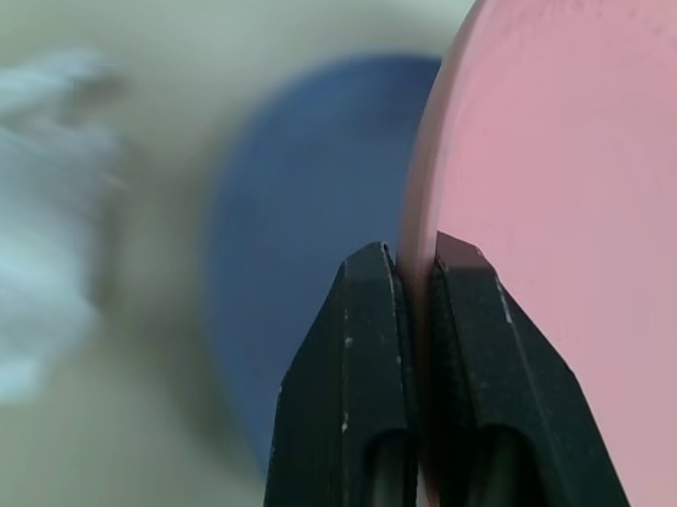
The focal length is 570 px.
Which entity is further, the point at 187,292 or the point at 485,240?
the point at 187,292

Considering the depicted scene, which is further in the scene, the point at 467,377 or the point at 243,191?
the point at 243,191

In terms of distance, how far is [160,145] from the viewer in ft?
0.59

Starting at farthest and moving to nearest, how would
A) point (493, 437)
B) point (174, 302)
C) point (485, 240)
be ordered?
point (174, 302) > point (485, 240) > point (493, 437)

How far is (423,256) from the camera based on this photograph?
0.08 metres

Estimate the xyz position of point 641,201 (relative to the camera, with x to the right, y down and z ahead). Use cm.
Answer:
(8.7, -1.5, 16.0)

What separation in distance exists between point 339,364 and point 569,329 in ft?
0.28

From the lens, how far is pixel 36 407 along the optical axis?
0.14 meters

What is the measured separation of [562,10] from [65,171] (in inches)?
5.65

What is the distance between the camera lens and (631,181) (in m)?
0.16

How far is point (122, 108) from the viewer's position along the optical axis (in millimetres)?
180

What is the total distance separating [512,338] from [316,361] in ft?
0.08

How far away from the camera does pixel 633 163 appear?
0.16m

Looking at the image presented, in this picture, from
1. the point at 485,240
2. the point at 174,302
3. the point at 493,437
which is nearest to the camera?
the point at 493,437

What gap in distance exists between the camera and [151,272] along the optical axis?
0.524ft

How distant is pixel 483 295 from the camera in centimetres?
7.4

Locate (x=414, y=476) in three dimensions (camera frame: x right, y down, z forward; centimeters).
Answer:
(0.8, 2.4, 6.3)

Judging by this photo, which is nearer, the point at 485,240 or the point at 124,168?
the point at 485,240

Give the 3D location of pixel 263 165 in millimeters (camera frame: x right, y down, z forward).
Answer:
(-23, -27, 173)

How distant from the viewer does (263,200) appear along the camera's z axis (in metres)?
0.17

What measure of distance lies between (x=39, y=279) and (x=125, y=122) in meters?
0.06

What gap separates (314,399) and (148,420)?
97 millimetres

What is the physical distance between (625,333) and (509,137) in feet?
0.20
